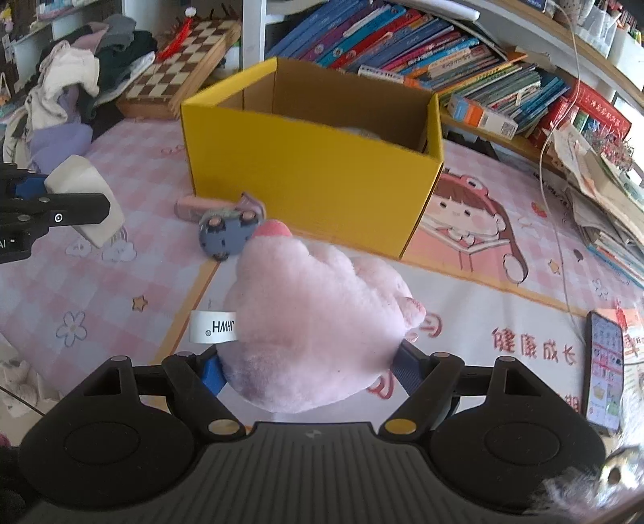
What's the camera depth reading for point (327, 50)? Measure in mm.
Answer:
497
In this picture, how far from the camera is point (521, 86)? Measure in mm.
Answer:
418
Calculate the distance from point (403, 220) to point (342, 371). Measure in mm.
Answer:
188
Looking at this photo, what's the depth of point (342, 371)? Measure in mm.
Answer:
100
